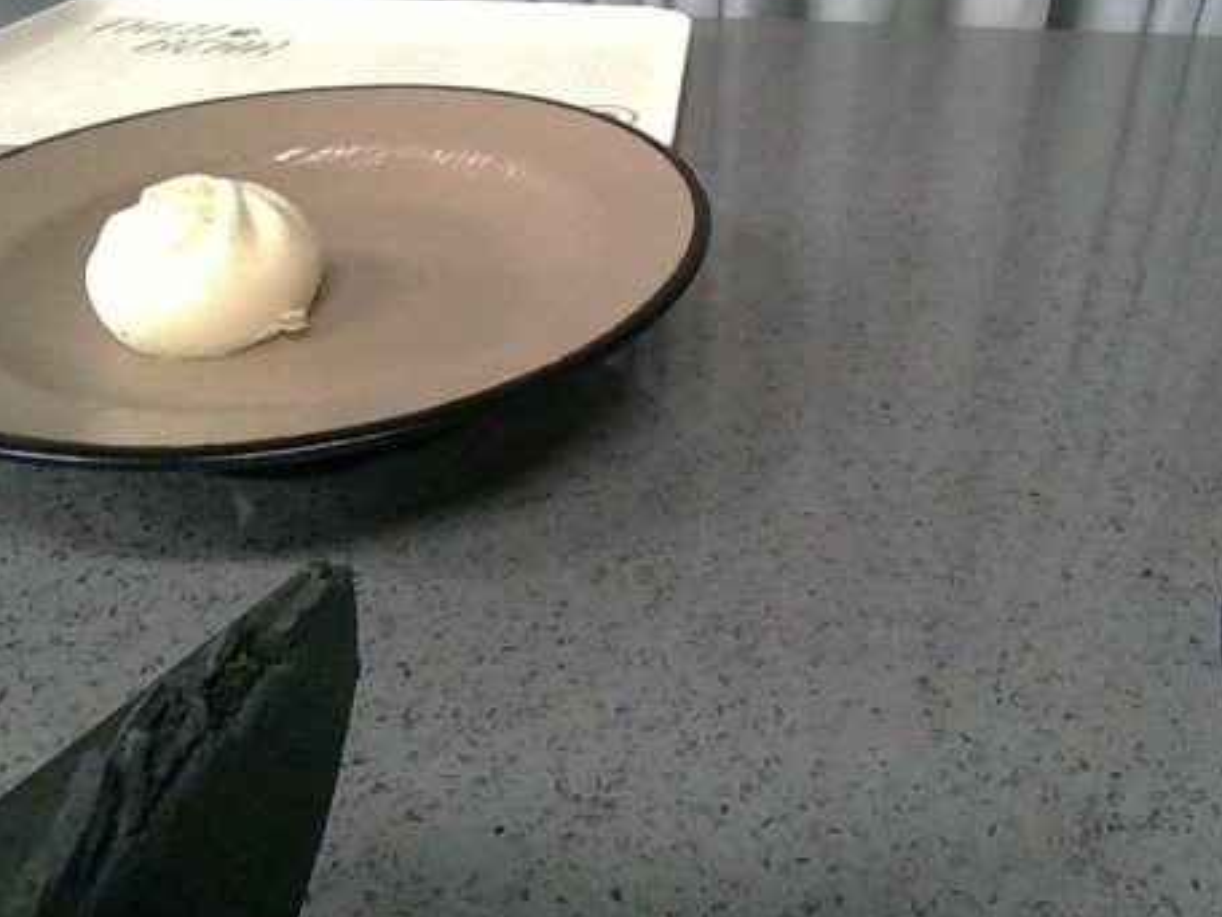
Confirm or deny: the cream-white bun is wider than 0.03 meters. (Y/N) Y.
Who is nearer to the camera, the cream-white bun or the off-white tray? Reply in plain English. The cream-white bun is closest.
